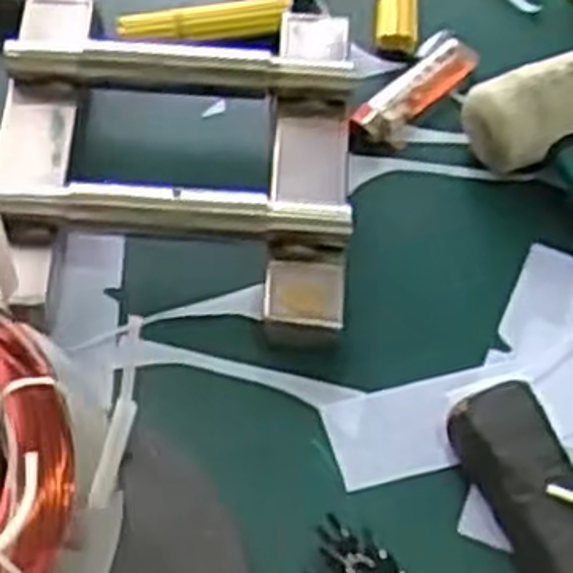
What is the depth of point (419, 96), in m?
0.597
